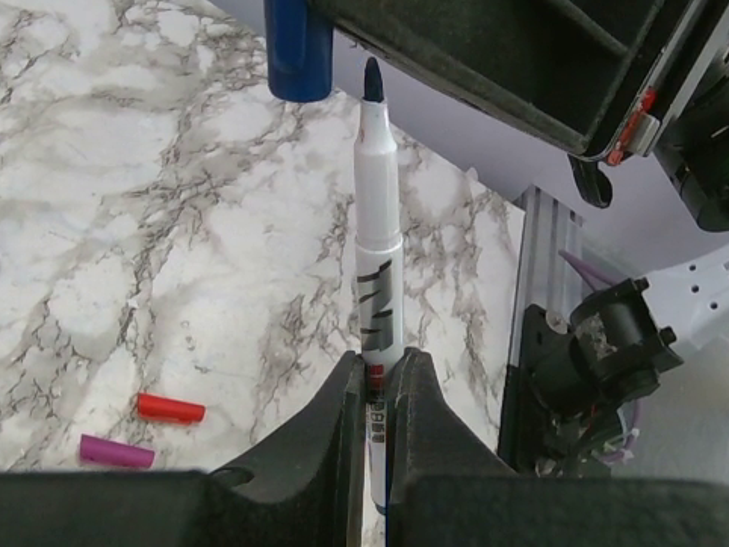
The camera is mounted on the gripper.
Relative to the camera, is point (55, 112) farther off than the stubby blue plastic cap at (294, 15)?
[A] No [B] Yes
B
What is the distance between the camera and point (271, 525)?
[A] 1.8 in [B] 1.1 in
A
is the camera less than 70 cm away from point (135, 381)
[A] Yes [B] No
A
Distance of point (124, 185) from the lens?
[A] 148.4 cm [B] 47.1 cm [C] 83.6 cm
B
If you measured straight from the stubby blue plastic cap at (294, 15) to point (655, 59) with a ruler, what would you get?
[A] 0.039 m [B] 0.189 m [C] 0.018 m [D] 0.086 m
D
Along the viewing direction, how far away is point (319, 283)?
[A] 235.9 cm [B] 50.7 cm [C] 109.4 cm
B
